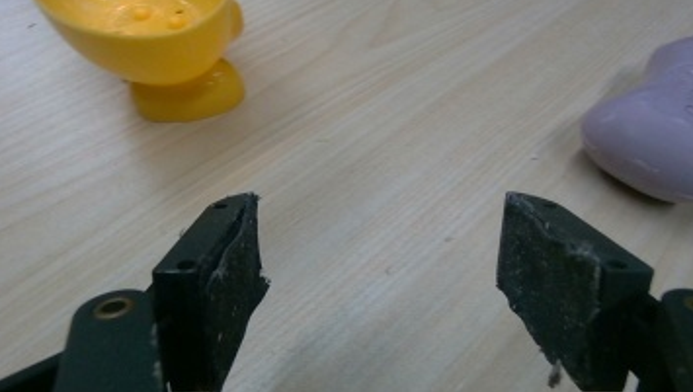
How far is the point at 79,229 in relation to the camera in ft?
0.51

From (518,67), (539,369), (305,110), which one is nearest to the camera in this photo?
(539,369)

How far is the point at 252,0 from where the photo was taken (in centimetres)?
26.9

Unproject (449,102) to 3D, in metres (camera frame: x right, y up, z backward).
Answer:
(0.051, 0.046, -0.208)

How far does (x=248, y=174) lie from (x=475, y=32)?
16.5cm

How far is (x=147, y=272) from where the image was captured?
145mm

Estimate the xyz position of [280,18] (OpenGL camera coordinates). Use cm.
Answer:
(-4.0, 10.8, -25.5)

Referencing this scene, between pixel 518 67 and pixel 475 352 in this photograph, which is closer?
pixel 475 352

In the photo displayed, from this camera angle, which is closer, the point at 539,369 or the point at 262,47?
the point at 539,369

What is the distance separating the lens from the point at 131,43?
13.8 centimetres

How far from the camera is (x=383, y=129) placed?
0.637 feet

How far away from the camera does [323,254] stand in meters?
0.15

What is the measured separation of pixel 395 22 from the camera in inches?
10.09

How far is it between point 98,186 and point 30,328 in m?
0.06

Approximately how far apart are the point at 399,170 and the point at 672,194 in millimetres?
103

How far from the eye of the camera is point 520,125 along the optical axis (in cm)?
19.8

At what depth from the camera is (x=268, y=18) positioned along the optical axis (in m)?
0.26

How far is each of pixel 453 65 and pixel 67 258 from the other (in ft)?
0.65

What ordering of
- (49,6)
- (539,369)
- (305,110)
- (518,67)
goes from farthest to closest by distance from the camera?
(518,67)
(305,110)
(49,6)
(539,369)

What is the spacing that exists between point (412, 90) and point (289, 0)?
0.379 ft

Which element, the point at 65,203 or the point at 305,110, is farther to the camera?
the point at 305,110

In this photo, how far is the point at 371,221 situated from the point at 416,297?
0.03 metres

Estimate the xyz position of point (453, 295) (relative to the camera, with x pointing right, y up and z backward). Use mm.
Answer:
(36, -33, -142)
